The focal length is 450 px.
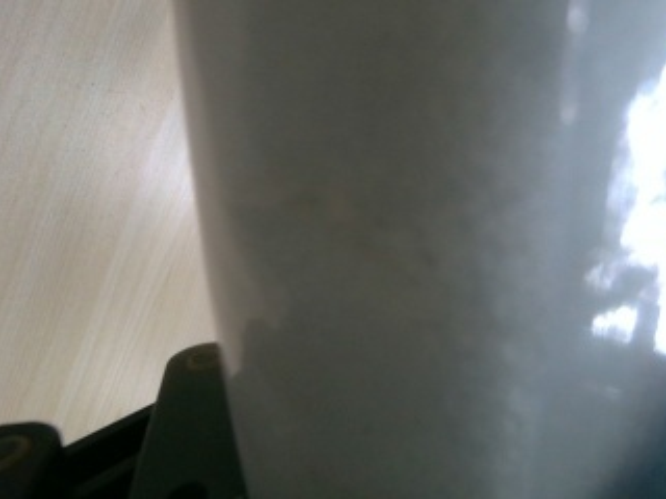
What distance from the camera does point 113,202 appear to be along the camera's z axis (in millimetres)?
229

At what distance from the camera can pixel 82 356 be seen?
24.6cm

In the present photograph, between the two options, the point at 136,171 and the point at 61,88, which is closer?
the point at 61,88

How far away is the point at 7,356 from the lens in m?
0.196

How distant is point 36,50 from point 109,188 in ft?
0.237

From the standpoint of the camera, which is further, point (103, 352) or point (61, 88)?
point (103, 352)

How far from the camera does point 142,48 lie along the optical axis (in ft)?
0.691

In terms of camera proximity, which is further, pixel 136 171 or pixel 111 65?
pixel 136 171

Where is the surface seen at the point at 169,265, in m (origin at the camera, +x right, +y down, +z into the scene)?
(-0.107, 0.010, 0.309)

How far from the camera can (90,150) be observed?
0.661ft

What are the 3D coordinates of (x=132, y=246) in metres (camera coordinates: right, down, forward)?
(-0.109, -0.002, 0.258)

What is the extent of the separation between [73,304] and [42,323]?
0.059 ft

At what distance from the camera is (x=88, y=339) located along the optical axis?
0.246 m

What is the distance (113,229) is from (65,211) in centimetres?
3.7

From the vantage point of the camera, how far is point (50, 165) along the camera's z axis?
0.183 metres

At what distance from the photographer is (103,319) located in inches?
9.99

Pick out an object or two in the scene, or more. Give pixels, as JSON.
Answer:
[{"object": "bag", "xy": [450, 260]}]

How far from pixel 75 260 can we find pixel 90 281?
0.019 m
